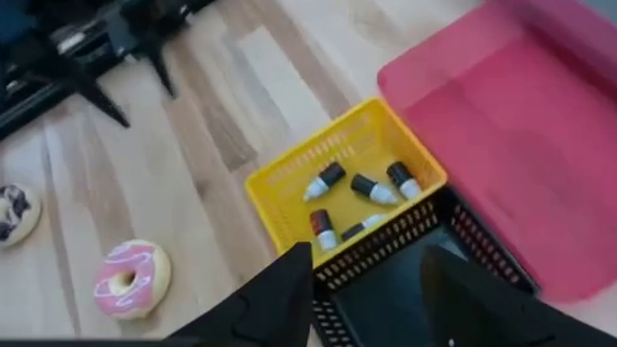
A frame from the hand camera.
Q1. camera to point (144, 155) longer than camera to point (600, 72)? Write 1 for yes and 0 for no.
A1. 1

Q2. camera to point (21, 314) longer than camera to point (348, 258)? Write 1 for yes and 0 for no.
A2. 1

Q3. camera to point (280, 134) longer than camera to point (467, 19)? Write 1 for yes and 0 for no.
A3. 1

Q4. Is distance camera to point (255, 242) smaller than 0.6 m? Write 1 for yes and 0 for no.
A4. 1

